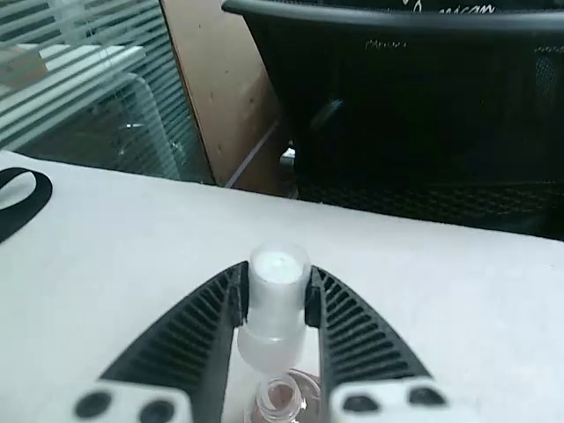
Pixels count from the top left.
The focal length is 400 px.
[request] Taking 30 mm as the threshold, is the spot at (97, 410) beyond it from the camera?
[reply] yes
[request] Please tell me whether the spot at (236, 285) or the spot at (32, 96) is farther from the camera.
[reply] spot at (32, 96)
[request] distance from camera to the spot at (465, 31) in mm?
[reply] 345
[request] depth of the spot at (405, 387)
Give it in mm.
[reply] 76
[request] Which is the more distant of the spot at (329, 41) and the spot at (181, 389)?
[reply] spot at (329, 41)
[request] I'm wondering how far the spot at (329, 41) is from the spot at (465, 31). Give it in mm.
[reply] 132
